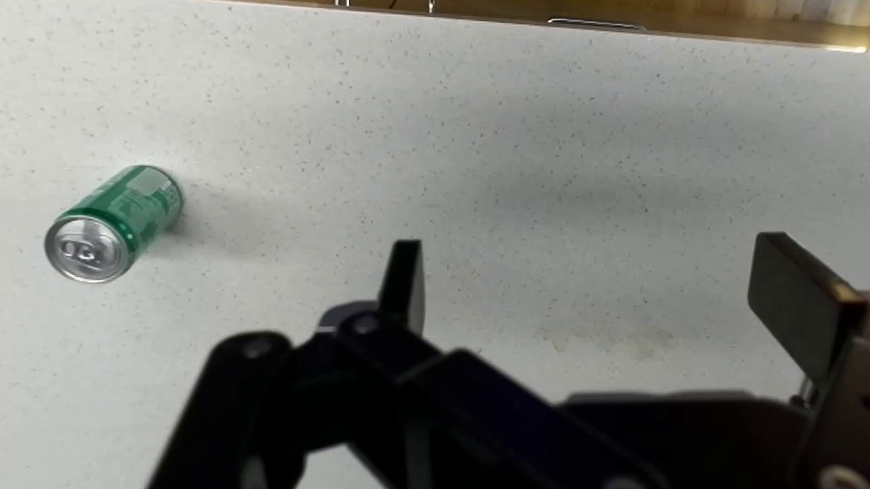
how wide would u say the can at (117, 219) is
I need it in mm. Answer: Around 62mm, I'd say.
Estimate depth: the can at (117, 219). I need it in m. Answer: Close to 0.439m.
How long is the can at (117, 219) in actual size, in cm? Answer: Maybe 10.7cm.
